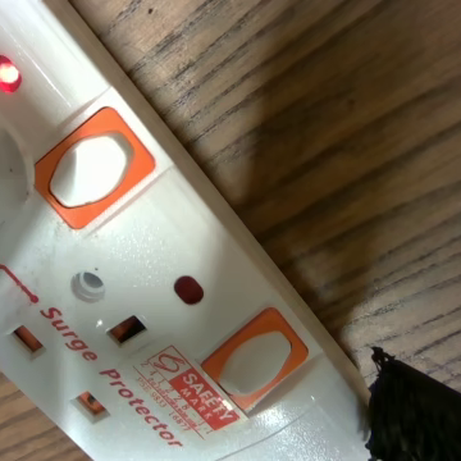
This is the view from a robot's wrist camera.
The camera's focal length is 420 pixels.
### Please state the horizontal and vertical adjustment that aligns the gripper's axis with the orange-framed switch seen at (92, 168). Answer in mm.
left by 16mm, up by 48mm

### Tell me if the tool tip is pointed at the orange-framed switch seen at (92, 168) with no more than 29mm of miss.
nope

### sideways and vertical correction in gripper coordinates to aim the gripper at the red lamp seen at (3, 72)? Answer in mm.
left by 31mm, up by 66mm

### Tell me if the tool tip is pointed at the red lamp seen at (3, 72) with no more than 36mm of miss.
nope

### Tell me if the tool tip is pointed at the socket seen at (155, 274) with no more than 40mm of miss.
yep

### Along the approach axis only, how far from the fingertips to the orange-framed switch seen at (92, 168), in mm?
6mm

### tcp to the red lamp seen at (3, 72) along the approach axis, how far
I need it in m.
0.008m

